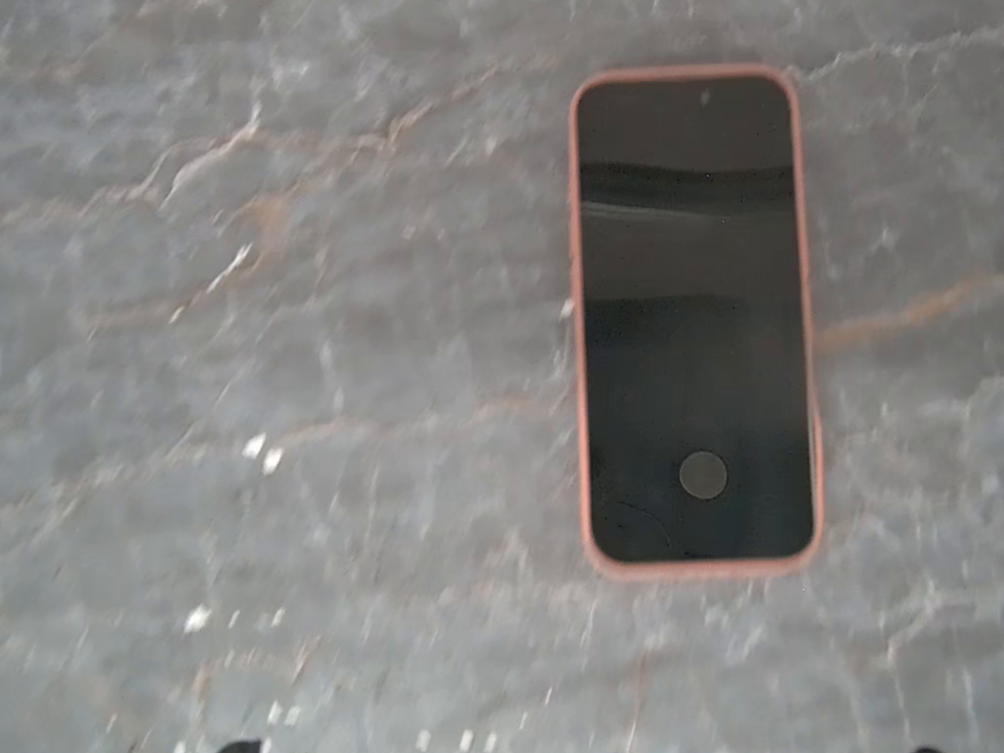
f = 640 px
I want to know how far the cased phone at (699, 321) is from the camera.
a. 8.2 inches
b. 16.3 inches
a.
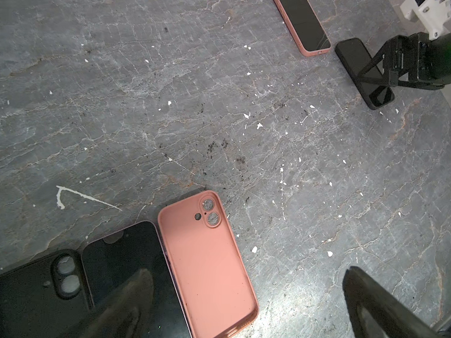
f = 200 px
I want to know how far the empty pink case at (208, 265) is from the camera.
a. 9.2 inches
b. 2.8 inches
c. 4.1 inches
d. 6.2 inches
a.
